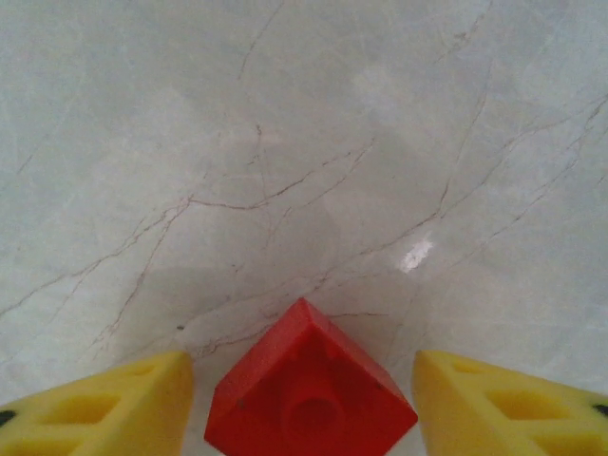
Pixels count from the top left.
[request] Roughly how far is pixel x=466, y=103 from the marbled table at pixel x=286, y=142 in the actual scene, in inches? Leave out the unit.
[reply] 1.8
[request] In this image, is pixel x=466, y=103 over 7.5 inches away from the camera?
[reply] No
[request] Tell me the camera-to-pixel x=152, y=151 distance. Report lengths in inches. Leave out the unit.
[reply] 3.4
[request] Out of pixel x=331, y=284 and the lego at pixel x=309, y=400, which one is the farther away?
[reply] pixel x=331, y=284
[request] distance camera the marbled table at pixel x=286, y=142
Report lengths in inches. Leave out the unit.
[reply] 3.6
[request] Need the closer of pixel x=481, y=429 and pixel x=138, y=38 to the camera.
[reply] pixel x=481, y=429
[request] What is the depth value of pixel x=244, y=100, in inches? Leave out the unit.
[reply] 3.5
